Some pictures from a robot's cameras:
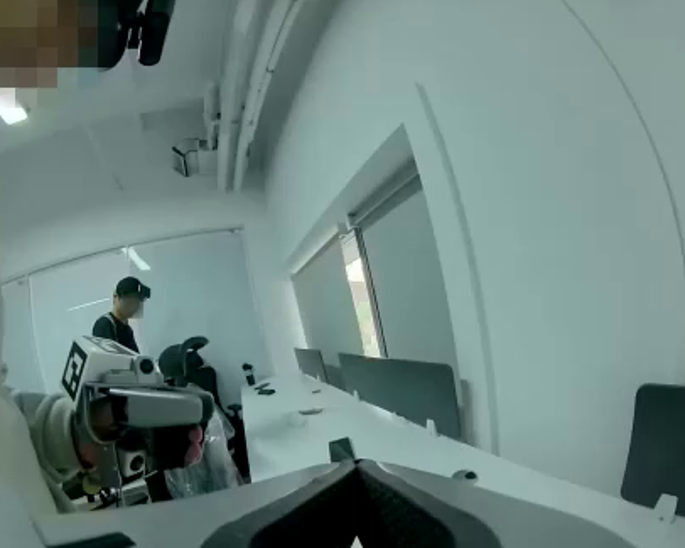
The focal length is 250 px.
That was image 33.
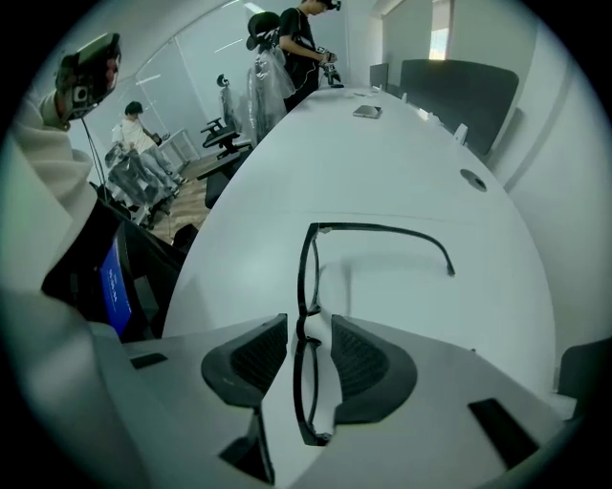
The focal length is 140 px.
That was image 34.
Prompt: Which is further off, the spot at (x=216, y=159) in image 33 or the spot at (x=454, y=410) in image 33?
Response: the spot at (x=216, y=159) in image 33

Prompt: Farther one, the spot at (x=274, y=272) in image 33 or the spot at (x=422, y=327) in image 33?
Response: the spot at (x=274, y=272) in image 33

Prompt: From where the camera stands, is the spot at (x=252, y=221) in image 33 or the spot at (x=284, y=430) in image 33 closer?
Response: the spot at (x=284, y=430) in image 33

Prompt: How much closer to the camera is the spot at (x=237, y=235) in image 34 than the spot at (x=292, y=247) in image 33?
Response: 185 cm

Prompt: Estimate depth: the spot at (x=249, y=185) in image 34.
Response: 23 cm

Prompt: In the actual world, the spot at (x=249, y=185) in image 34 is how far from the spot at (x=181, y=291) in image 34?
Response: 19 cm

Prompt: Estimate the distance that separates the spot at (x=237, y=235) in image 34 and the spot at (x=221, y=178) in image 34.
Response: 90 cm

